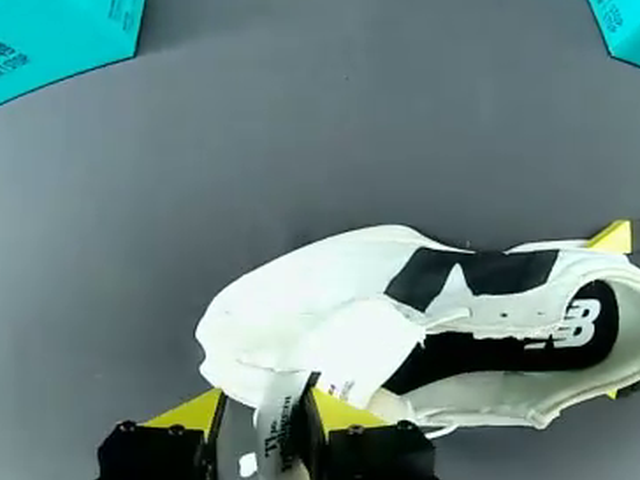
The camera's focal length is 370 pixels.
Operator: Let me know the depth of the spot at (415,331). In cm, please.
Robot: 15.7 cm, roughly.
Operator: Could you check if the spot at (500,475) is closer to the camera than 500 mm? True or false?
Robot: true
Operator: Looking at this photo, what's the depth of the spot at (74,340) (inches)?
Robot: About 10.1 in.
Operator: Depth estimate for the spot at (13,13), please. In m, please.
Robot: It's about 0.153 m away.
